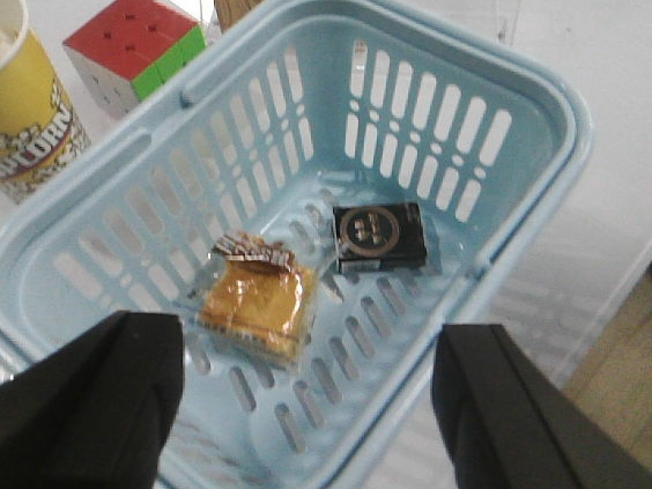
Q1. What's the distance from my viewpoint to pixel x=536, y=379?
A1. 3.7 inches

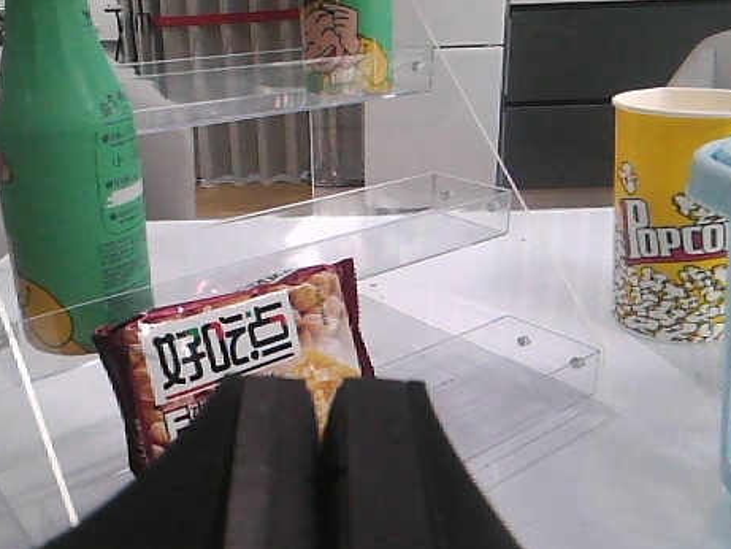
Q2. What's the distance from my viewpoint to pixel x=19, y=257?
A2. 14.3 inches

